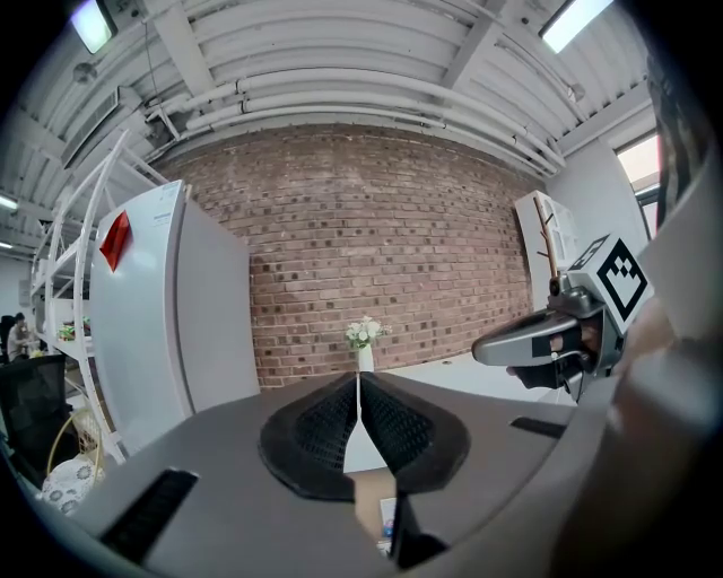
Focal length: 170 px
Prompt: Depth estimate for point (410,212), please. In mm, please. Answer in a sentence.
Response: The range from the camera to point (410,212) is 1059 mm.

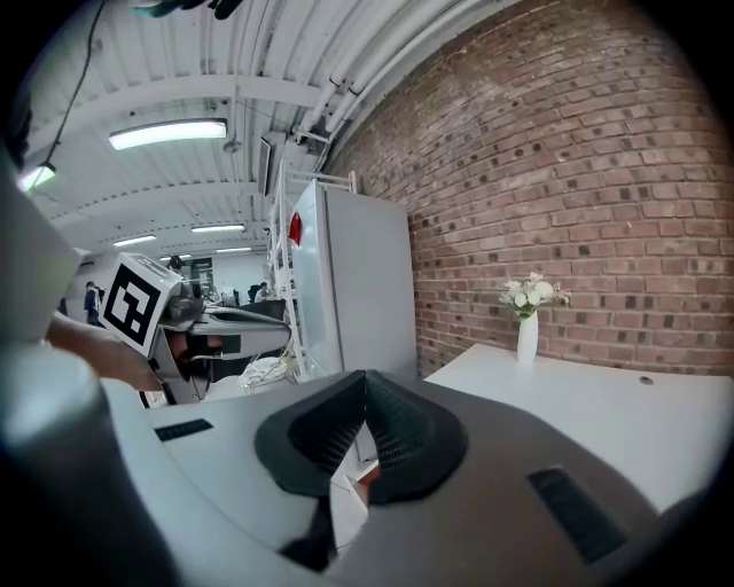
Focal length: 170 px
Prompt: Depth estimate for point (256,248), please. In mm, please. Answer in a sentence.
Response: The range from the camera to point (256,248) is 4138 mm.

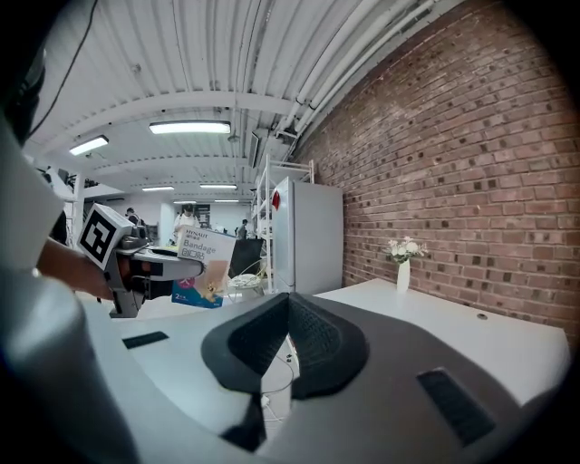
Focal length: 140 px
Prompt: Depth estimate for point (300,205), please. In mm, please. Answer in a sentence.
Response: The range from the camera to point (300,205) is 1054 mm.

